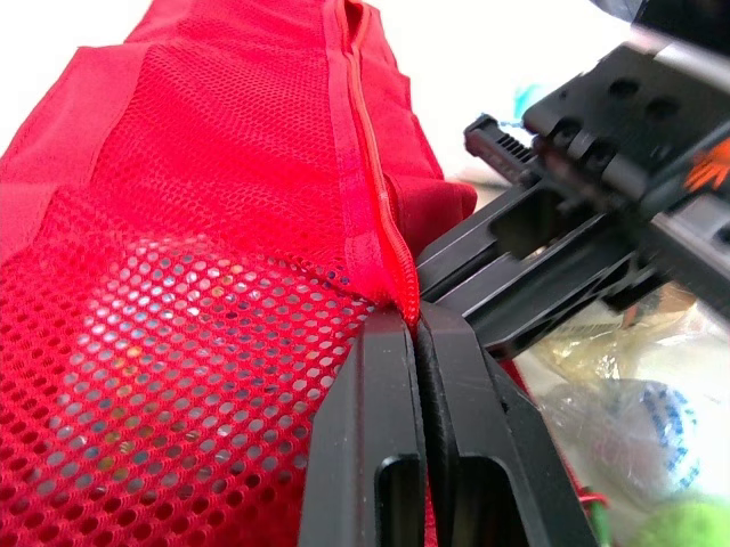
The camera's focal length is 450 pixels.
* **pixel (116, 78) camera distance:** 0.17 metres
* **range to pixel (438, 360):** 0.07 metres
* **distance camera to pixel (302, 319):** 0.10 metres
